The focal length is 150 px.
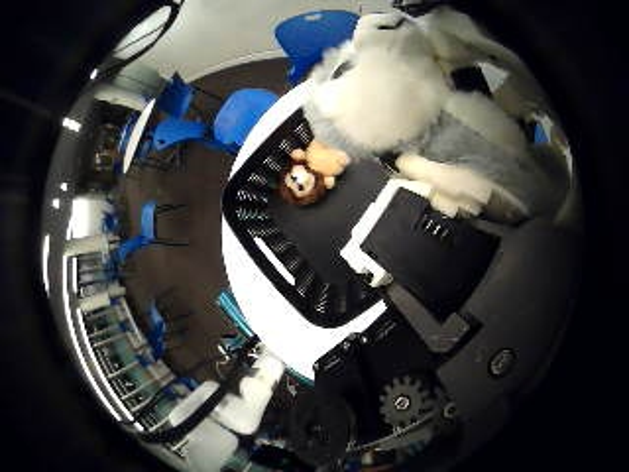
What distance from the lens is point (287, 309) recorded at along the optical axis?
36.9cm

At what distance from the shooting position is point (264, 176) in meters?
0.276

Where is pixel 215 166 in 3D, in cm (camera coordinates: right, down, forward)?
(-115.5, -80.9, 152.4)

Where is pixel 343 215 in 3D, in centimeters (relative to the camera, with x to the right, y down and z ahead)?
(7.0, -3.8, 31.7)

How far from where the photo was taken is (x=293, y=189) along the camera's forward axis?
0.287m

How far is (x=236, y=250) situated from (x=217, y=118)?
107.5 cm

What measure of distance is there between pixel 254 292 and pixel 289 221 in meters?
0.229

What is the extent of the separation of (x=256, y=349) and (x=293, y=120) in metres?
0.710

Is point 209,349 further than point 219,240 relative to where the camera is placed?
Yes

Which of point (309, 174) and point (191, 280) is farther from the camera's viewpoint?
point (191, 280)

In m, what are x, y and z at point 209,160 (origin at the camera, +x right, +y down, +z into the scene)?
(-1.286, -0.923, 1.549)

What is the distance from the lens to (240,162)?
37.8 centimetres

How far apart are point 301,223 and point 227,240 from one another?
24.1 centimetres

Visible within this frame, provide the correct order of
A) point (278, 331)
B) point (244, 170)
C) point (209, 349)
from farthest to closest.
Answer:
point (209, 349) → point (278, 331) → point (244, 170)

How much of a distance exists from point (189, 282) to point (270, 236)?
7.330 feet

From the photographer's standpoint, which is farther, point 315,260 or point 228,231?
point 228,231

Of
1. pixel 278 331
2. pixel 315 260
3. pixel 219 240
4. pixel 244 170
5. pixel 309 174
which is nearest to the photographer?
pixel 244 170

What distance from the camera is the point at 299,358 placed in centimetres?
36.8

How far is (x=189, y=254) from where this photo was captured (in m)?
1.644

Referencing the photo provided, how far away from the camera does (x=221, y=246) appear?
150.8 cm

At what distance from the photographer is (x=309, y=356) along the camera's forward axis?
0.360 meters

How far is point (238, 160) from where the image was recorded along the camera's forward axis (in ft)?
1.242

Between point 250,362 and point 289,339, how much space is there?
0.268 meters
